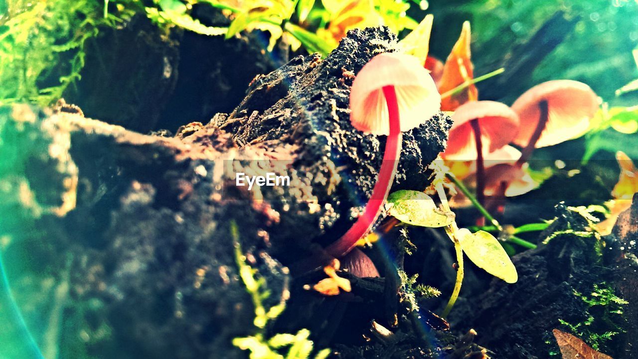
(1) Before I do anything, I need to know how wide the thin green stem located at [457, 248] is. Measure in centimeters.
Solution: 0.2 centimetres.
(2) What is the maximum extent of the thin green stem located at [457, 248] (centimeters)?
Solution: 3.2 centimetres.
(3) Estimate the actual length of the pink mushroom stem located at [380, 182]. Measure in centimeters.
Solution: 3.7 centimetres.
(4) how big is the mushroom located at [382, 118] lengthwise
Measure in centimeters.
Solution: 4.4 centimetres.
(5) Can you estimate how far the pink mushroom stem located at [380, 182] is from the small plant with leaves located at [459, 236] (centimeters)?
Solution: 2.7 centimetres.
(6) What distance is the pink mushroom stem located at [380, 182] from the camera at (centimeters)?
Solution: 8.5 centimetres.
